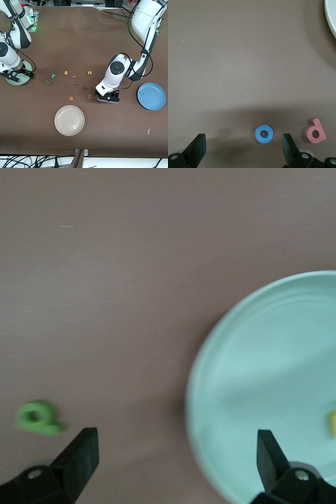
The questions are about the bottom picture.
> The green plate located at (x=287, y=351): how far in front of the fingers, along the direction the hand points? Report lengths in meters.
Approximately 0.058 m.
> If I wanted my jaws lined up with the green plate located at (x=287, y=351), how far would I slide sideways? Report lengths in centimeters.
Should be 8.3 cm to the right.
